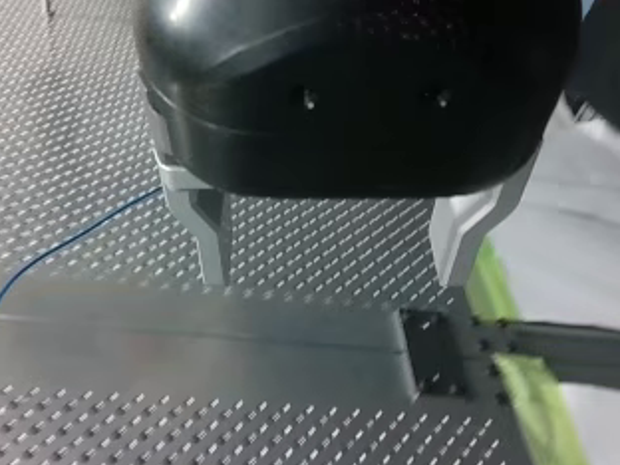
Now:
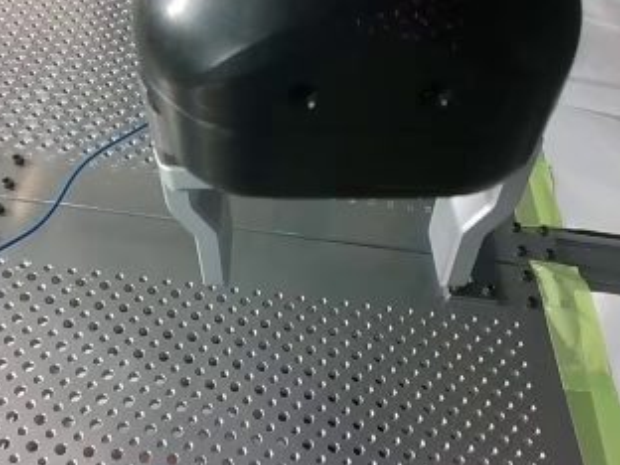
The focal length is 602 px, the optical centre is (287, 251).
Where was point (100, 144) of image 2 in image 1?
[39, 251]
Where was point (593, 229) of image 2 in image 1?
[549, 319]
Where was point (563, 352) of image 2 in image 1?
[539, 450]
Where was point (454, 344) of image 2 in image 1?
[428, 448]
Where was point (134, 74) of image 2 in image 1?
[78, 179]
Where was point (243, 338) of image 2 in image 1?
[201, 456]
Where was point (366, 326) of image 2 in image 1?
[334, 434]
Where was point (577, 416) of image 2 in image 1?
out of view
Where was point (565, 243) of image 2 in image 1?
[524, 335]
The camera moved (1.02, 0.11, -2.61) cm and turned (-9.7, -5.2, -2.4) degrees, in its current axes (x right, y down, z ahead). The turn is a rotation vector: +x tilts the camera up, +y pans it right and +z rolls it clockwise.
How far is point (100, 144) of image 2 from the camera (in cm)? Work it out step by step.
Match in image 1: (39, 251)
Lens distortion: small
Corrected for the turn = (39, 251) rotated by (9.7, 5.2, 2.4) degrees = (100, 141)
Disparity in y = 141 - 144 = -3 px, too small to triangulate
Estimated depth ≈ 61.4 cm
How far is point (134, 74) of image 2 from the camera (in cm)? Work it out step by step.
Match in image 1: (78, 179)
Lens distortion: small
Corrected for the turn = (78, 179) rotated by (9.7, 5.2, 2.4) degrees = (137, 68)
Disparity in y = 68 - 74 = -6 px, too small to triangulate
Estimated depth ≈ 67.9 cm
